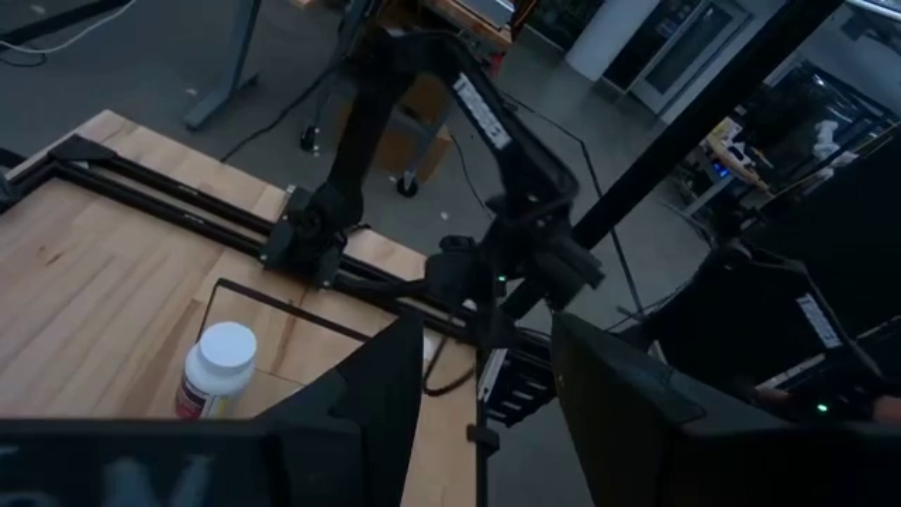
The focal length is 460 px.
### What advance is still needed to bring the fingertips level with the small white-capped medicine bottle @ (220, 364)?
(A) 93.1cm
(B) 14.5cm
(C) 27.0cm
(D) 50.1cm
(C)

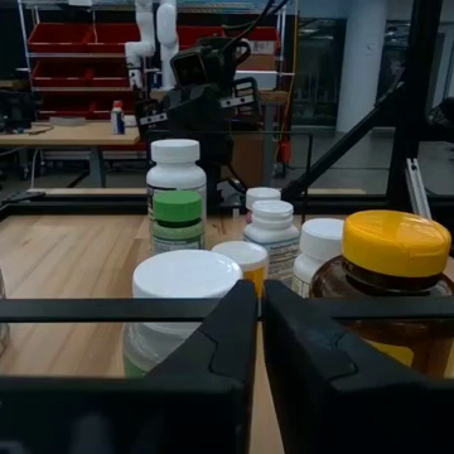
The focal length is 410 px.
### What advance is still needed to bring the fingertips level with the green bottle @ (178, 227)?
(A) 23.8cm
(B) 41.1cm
(A)

